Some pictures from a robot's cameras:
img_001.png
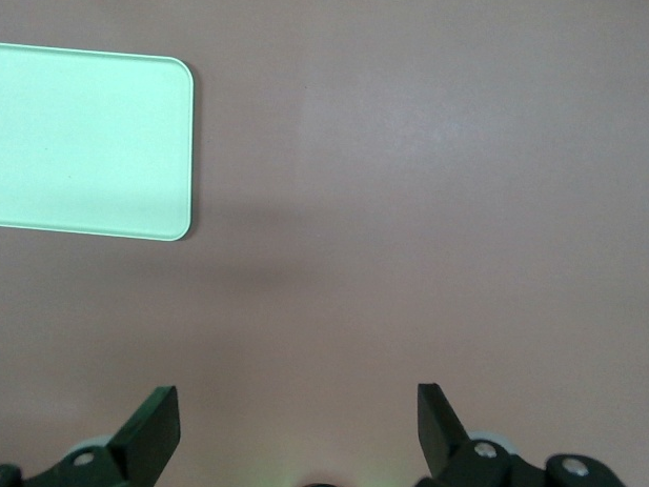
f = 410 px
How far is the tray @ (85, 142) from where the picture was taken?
60.6 cm.

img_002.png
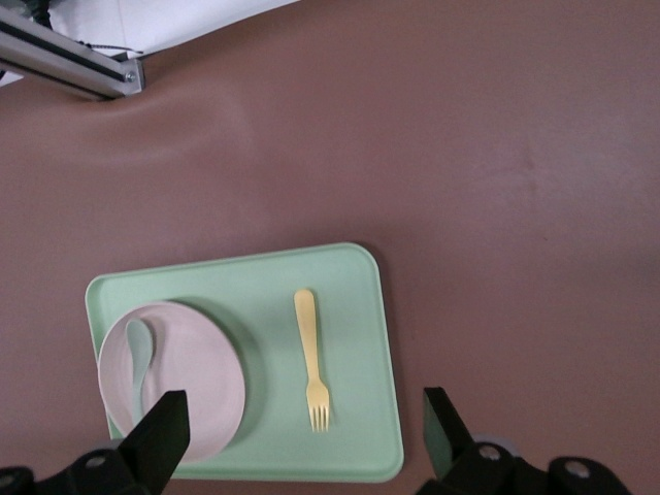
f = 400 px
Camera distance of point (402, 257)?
41.6 cm.

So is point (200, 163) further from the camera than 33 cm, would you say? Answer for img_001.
Yes.

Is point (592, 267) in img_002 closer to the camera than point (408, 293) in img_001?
Yes.

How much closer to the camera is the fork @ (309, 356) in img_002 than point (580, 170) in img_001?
13.8 cm.

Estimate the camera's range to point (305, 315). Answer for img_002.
44.4 cm.

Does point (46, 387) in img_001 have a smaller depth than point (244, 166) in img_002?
No.

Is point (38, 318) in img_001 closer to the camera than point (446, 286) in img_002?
No.

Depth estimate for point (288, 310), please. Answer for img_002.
45.2 cm.

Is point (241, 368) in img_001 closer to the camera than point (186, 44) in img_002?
No.

